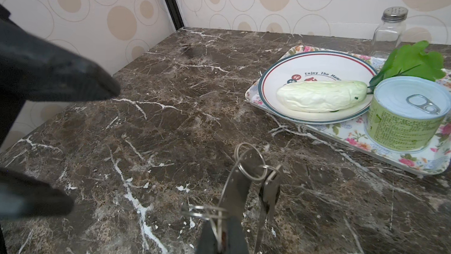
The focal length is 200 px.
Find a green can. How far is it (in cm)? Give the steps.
Position in the image: (412, 104)
Opposite edges: (397, 150), (420, 78)
Apparent span = √((420 − 397)² + (150 − 78)²) = 76 px
Actual span ≈ 9.1 cm
Distance from the camera = focal length × actual span ÷ apparent span = 200 × 9.1 ÷ 76 = 23.9 cm
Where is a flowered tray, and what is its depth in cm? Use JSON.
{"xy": [428, 161], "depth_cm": 25.4}
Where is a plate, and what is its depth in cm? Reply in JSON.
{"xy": [314, 66], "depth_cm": 42.1}
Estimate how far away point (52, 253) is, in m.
0.293
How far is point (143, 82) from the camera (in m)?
0.588
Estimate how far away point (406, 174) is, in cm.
25.2
